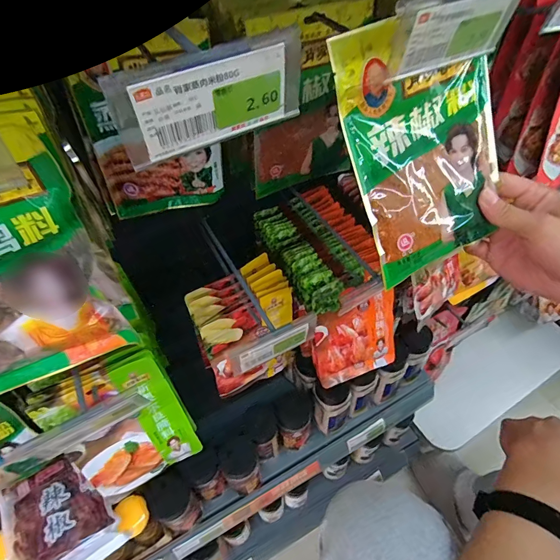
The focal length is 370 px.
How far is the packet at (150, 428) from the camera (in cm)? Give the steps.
Edges: (75, 461), (181, 400)
Real span ~ 13.7 cm
Span in the image = sqrt((181 - 75)**2 + (461 - 400)**2) = 122 px
Depth = focal length * real span / span in the image = 370 * 13.7 / 122 = 41.5 cm
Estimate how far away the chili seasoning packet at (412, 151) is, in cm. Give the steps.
Edges: (391, 17), (436, 260)
Real span ~ 19.9 cm
Span in the image = sqrt((436 - 391)**2 + (260 - 17)**2) = 247 px
Depth = focal length * real span / span in the image = 370 * 19.9 / 247 = 29.8 cm
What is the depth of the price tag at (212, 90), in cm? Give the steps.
Edges: (110, 117), (300, 61)
Real span ~ 10.2 cm
Span in the image = sqrt((300 - 110)**2 + (117 - 61)**2) = 198 px
Depth = focal length * real span / span in the image = 370 * 10.2 / 198 = 19.1 cm
